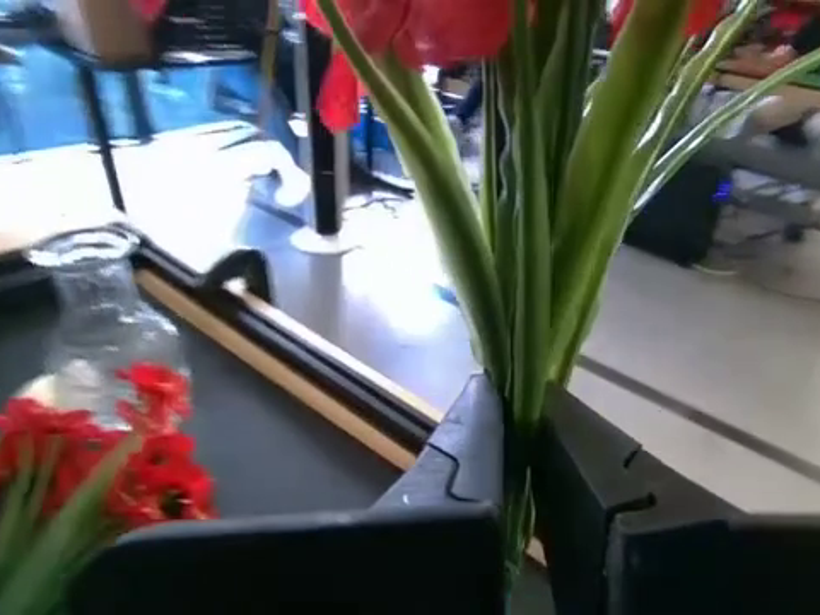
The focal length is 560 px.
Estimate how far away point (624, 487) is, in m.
0.06
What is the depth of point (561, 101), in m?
0.09
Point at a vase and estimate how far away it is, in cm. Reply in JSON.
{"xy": [115, 333], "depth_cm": 32.5}
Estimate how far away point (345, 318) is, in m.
2.01
